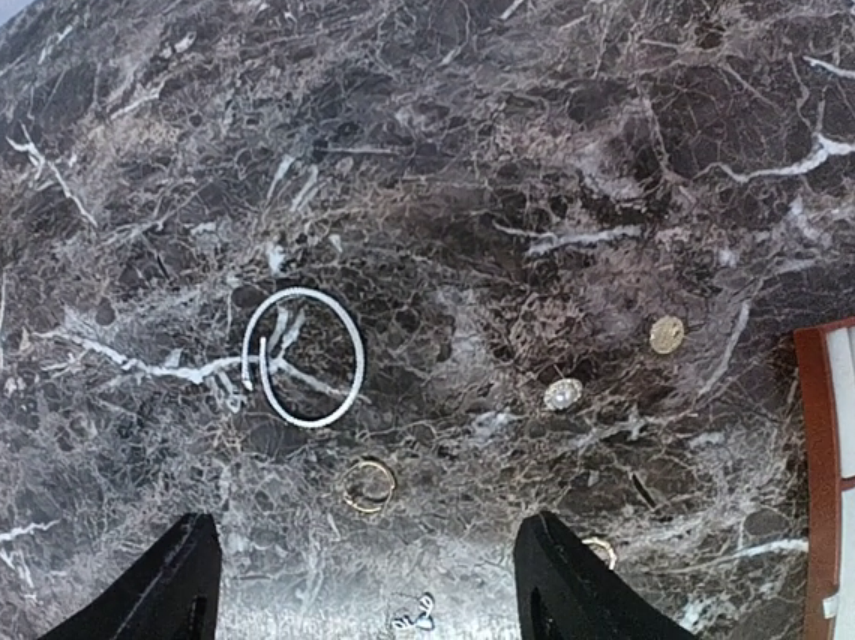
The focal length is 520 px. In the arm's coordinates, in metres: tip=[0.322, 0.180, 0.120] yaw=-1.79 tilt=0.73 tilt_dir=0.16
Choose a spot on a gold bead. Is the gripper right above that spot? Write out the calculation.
Gold bead: pixel (668, 333)
Spot straight below the gripper: (453, 468)
Gap right in the picture ≈ 0.087 m
Gap up in the picture ≈ 0.048 m
Picture right, in the arm's axes = (cos(yaw), sin(yaw)) = (cos(-1.79), sin(-1.79)) = (-0.217, -0.976)
Picture up, in the arm's axes = (-sin(yaw), cos(yaw)) = (0.976, -0.217)
Move = gap right × picture right + gap up × picture up = 0.087 × (-0.217, -0.976) + 0.048 × (0.976, -0.217) = (0.028, -0.095) m
New position = tip + move = (0.322, 0.180) + (0.028, -0.095) = (0.350, 0.085) m
Length of the move = √(0.028² + (-0.095)²) = 0.099 m
Lined up (within 0.02 m)? 0.099 ≥ 0.02, so no
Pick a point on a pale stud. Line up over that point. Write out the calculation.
Pale stud: pixel (563, 394)
Spot straight below the gripper: (453, 468)
Gap right in the picture ≈ 0.043 m
Gap up in the picture ≈ 0.027 m
Picture right, in the arm's axes = (cos(yaw), sin(yaw)) = (cos(-1.79), sin(-1.79)) = (-0.217, -0.976)
Picture up, in the arm's axes = (-sin(yaw), cos(yaw)) = (0.976, -0.217)
Move = gap right × picture right + gap up × picture up = 0.043 × (-0.217, -0.976) + 0.027 × (0.976, -0.217) = (0.017, -0.048) m
New position = tip + move = (0.322, 0.180) + (0.017, -0.048) = (0.339, 0.132) m
Length of the move = √(0.017² + (-0.048)²) = 0.051 m
Lined up already (within 0.02 m)? 0.051 ≥ 0.02, so no
